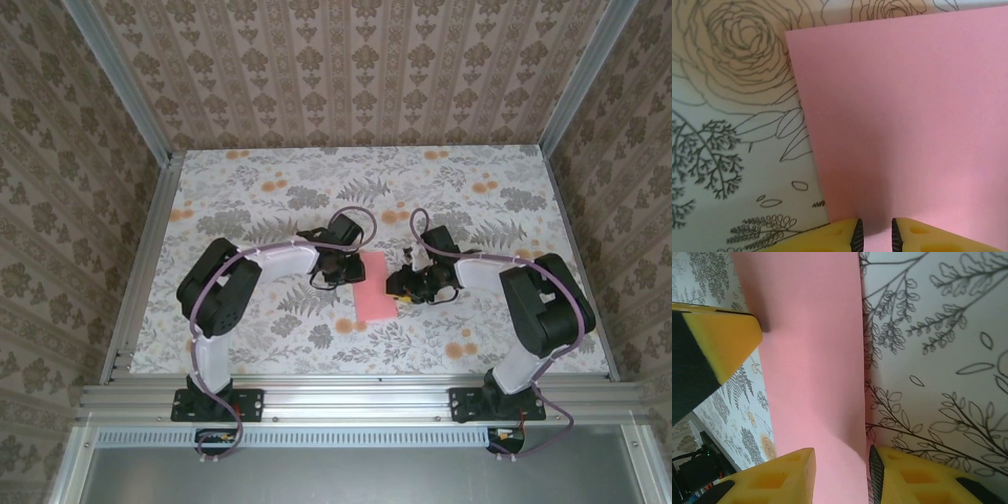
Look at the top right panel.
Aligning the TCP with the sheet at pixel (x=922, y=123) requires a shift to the right.
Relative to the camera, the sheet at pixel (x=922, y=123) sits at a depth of 0.093 m.
